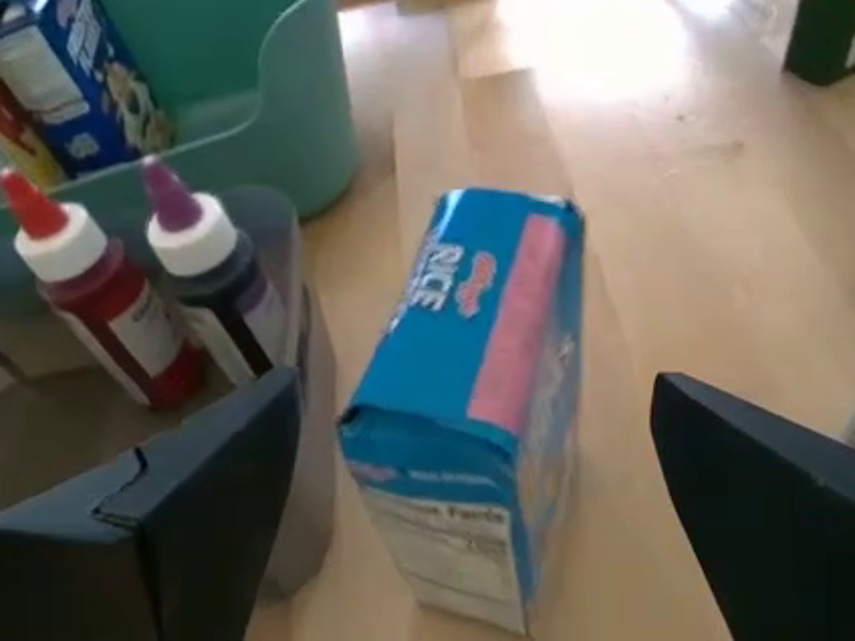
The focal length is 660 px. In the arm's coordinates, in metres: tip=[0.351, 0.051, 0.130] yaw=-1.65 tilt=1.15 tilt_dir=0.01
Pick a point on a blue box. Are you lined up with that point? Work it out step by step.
Blue box: at (472, 400)
Where the gripper would land, going straight down: (488, 468)
Gap right in the image: about -0.001 m
Gap up in the image: about 0.009 m
Image right, in the arm's axes = (cos(yaw), sin(yaw)) = (cos(-1.65), sin(-1.65)) = (-0.079, -0.997)
Image up, in the arm's axes = (-sin(yaw), cos(yaw)) = (0.997, -0.079)
Move = gap right * image right + gap up * image up = -0.001 * (-0.079, -0.997) + 0.009 * (0.997, -0.079) = (0.009, 0.000) m
Target = tip + move = (0.351, 0.051) + (0.009, 0.000) = (0.360, 0.051) m
Length of the move = sqrt(0.009^2 + 0.000^2) = 0.009 m
Lined up (within 0.02 m)? 0.009 < 0.02, so yes
